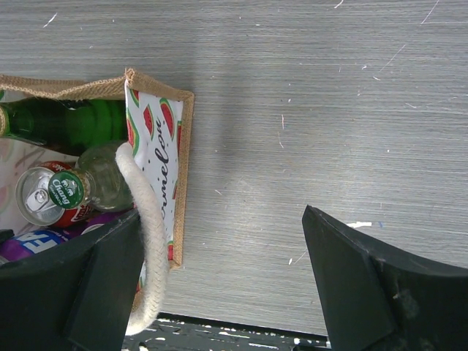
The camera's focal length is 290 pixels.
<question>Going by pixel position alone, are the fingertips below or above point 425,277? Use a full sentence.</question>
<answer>The fingertips appear above point 425,277 in the photo.</answer>
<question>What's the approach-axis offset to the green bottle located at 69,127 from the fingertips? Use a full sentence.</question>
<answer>The green bottle located at 69,127 lies ahead of the gripper tips, along the gripper axis, by 10.3 cm.</answer>
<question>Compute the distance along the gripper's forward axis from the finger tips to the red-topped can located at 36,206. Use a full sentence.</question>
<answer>Only counting the approach direction, the red-topped can located at 36,206 is forward of the fingertip plane by 6.6 cm.</answer>
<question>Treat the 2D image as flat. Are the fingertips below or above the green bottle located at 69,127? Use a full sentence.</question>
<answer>In the 2D image, the fingertips are below the green bottle located at 69,127.</answer>
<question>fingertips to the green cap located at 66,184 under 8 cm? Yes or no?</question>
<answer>No</answer>
